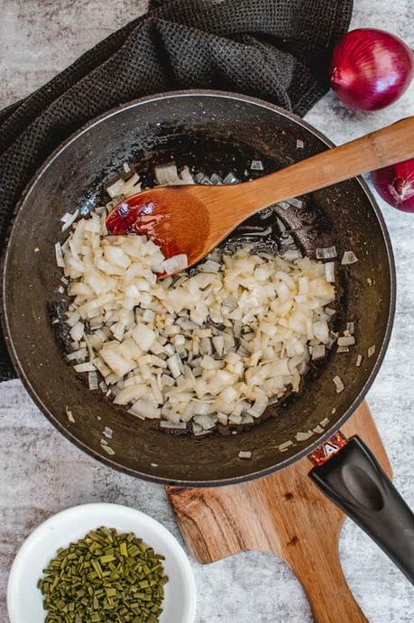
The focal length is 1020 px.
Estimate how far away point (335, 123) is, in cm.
77.4
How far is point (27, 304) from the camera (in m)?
0.714
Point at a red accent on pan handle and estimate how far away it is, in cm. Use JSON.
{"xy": [328, 449], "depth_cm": 71.3}
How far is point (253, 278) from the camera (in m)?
0.731
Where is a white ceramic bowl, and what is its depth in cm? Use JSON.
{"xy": [79, 529], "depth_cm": 76.1}
